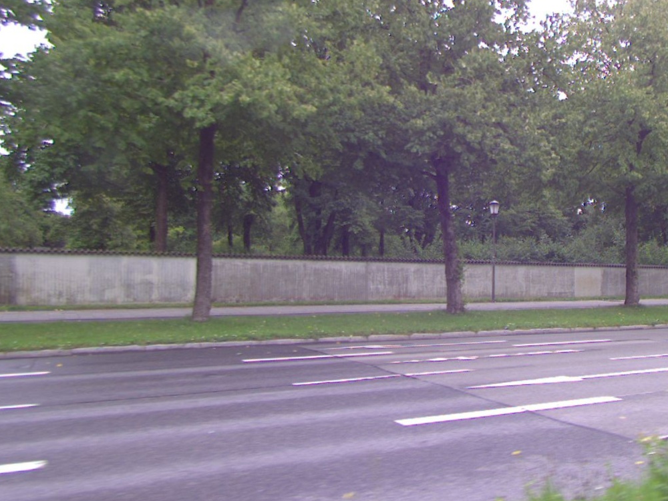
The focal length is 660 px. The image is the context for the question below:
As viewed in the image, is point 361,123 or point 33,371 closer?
point 33,371

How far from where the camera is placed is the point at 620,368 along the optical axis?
30.8ft

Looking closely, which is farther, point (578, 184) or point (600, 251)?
point (600, 251)

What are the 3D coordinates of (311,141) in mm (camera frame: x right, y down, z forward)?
(-597, -3163, 20373)

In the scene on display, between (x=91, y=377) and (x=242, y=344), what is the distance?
5141mm

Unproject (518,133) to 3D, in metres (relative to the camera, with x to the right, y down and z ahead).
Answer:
(4.72, -2.87, 16.30)

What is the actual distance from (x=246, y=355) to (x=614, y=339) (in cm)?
787

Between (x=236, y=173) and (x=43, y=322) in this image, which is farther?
(x=236, y=173)

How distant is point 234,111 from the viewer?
59.5ft

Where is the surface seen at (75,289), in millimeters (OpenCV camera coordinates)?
(-9535, 1437, 27143)

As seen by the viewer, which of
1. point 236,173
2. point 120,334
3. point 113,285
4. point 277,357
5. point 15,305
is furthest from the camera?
point 236,173

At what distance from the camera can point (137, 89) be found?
14669 millimetres

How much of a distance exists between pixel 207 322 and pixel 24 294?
41.8ft

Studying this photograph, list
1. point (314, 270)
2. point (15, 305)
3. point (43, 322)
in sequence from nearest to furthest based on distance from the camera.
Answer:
point (43, 322), point (15, 305), point (314, 270)

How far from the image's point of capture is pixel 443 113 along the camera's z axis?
15.7 meters

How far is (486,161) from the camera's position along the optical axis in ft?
73.6

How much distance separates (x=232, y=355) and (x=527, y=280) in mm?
25854

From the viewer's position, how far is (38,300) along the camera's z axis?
22083 millimetres

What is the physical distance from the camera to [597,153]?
2321cm

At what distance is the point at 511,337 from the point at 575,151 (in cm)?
1073

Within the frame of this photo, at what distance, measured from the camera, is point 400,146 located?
19816 mm

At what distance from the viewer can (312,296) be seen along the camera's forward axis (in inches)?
985

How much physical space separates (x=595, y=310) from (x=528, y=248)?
1637 centimetres
